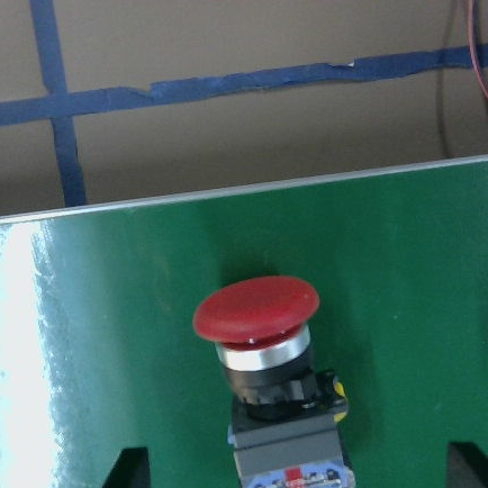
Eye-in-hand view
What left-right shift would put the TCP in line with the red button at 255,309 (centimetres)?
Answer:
left 1.2
